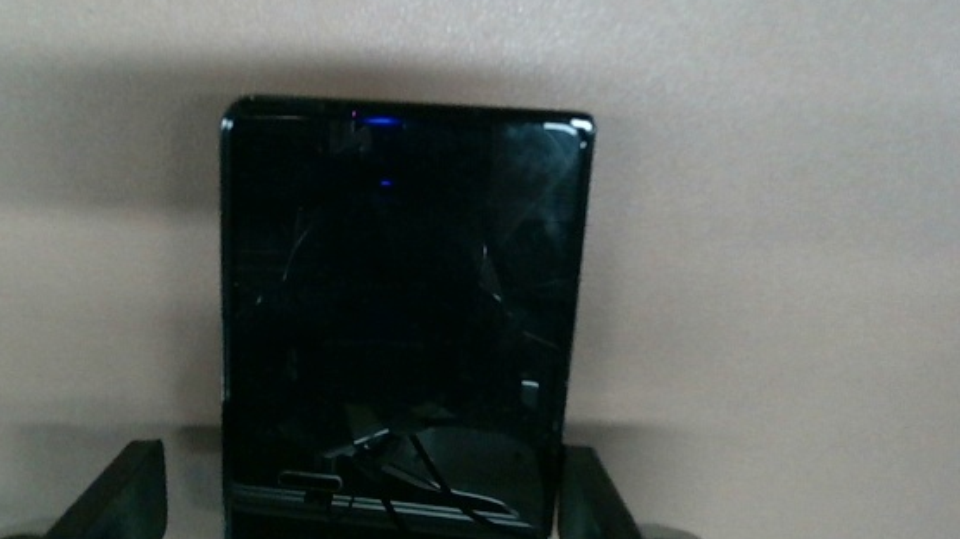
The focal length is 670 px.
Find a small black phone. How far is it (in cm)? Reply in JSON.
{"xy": [404, 237], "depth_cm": 12.4}
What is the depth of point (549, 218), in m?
0.12
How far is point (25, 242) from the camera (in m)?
0.14
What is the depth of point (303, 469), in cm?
13.4
